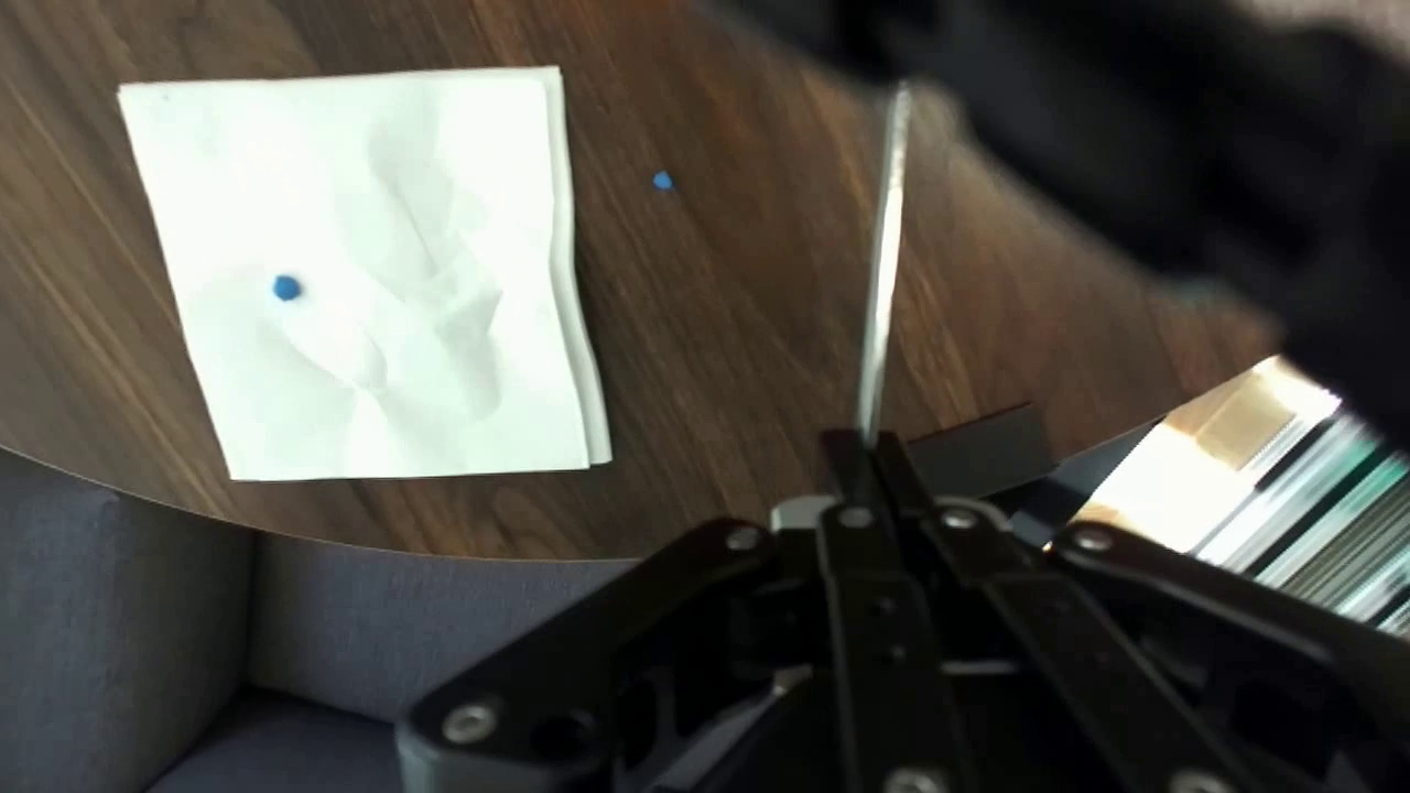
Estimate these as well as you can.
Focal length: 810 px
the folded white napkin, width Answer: Maybe 121 millimetres.
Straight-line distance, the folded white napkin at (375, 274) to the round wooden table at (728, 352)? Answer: They're about 106 millimetres apart.
